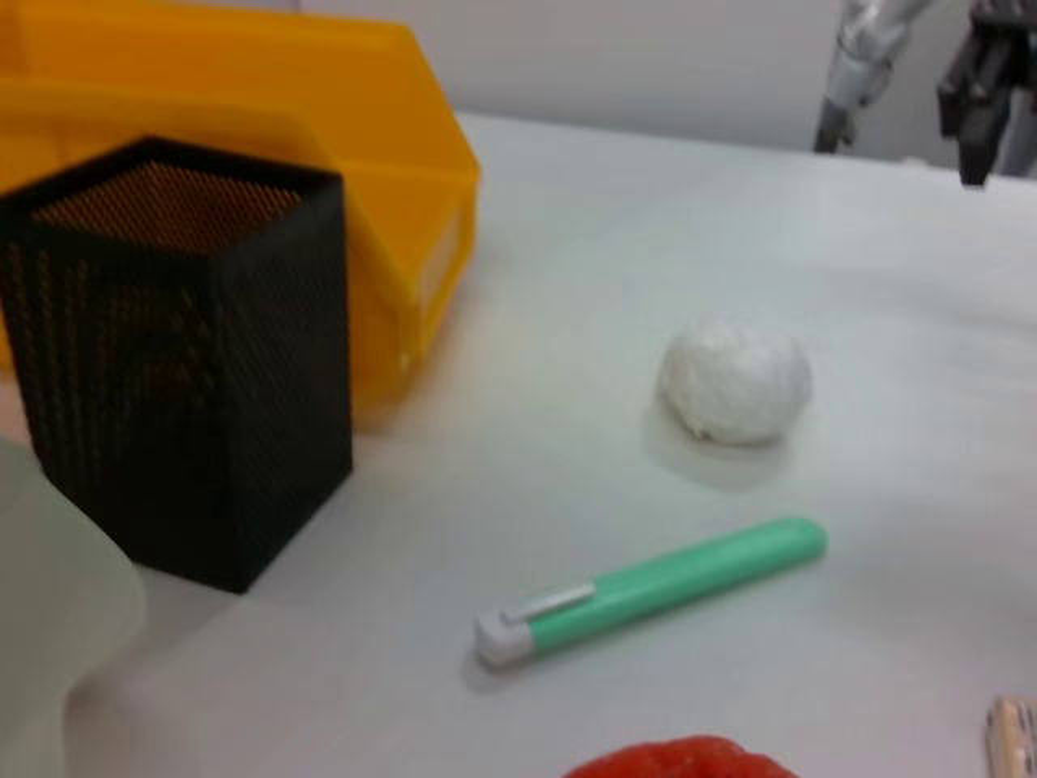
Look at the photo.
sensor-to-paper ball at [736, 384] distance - 360 mm
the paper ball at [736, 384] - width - 56 mm
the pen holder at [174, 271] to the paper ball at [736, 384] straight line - 203 mm
